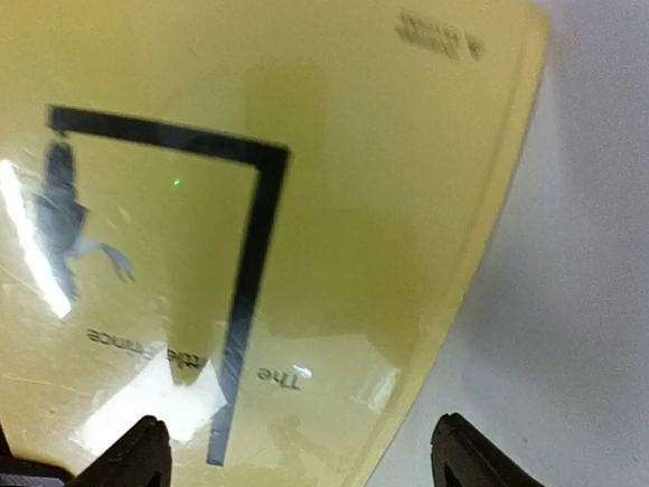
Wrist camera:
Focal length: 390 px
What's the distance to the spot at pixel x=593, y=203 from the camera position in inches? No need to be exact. Roughly 4 in.
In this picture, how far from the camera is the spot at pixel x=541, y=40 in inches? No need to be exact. Roughly 4 in.
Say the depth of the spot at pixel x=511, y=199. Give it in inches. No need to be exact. Roughly 4 in.
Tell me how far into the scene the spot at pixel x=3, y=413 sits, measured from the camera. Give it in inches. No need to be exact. Roughly 4 in.
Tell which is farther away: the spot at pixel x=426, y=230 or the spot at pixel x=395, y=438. The spot at pixel x=395, y=438.
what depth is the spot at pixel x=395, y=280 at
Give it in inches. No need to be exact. Roughly 5 in.
